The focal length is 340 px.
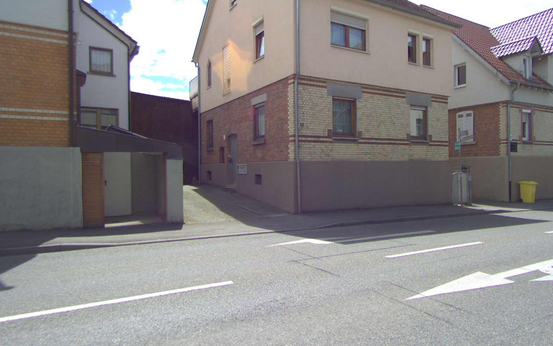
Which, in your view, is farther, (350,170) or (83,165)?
(350,170)

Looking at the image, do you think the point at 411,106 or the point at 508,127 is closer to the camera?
the point at 411,106

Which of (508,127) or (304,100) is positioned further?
(508,127)

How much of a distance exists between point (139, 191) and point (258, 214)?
12.7ft

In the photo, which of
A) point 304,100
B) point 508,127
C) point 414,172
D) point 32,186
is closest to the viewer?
point 32,186

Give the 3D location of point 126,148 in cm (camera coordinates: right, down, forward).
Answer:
(-390, -62, 868)

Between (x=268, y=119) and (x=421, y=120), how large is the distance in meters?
7.07

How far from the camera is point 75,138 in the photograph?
8.03 m

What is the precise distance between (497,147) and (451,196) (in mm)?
4647

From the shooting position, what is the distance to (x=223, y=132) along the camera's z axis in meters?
16.1

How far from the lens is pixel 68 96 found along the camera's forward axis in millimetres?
7834

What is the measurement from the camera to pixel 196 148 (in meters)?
20.6

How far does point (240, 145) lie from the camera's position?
1470 centimetres

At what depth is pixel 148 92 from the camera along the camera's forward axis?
19.1m

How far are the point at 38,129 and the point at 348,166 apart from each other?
31.5ft

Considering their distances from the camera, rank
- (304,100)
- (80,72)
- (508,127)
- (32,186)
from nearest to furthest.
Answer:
1. (32,186)
2. (80,72)
3. (304,100)
4. (508,127)

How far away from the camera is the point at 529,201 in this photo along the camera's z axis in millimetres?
17827

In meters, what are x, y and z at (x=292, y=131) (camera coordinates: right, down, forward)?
(0.52, -1.32, 11.48)

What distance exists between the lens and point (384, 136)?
45.5 feet

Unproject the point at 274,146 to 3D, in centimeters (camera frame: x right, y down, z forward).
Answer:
(-9, -92, 1234)

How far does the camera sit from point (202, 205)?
11.8 meters

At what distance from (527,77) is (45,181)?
76.8 ft

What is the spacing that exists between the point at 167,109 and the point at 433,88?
1387cm
